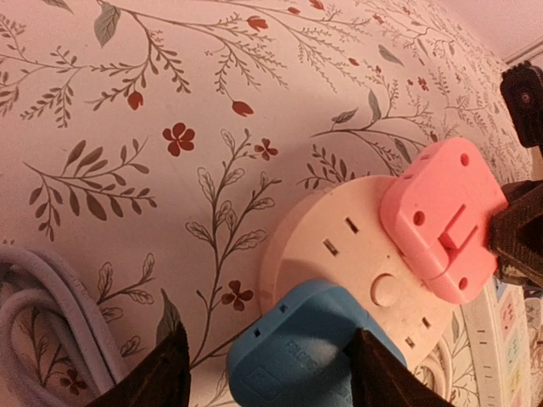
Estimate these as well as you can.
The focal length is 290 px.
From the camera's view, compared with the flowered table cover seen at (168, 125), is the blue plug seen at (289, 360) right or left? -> right
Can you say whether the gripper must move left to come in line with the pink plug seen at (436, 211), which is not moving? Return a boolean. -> false
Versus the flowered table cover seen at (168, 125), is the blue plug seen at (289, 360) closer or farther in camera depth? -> closer
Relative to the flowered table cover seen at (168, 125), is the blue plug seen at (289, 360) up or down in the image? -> down
